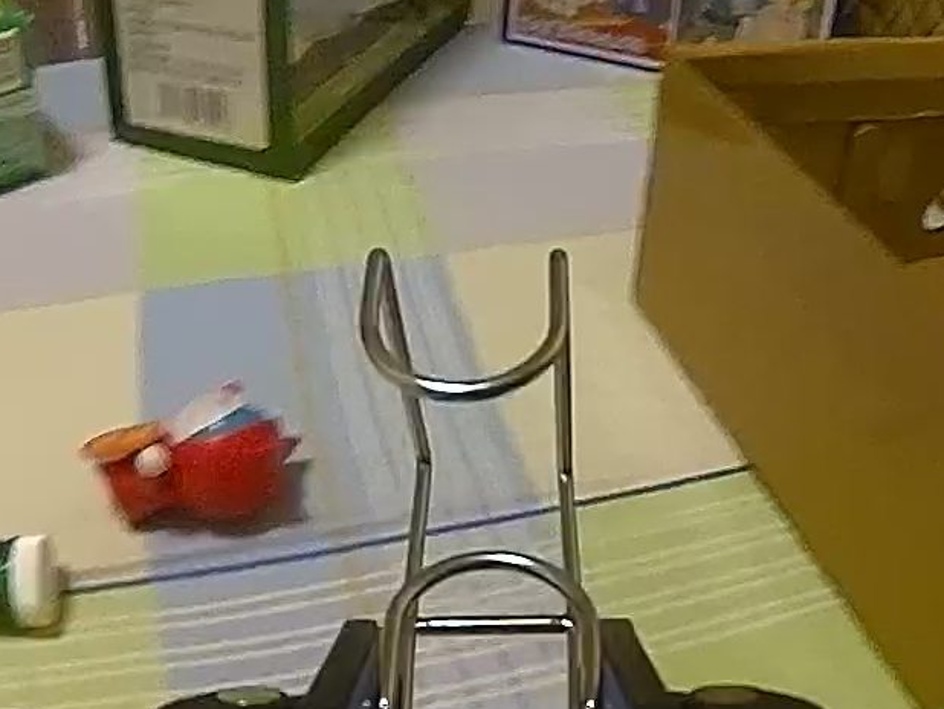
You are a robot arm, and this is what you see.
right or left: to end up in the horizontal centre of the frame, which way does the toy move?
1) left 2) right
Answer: 2
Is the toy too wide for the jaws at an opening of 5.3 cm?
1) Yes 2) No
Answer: 2
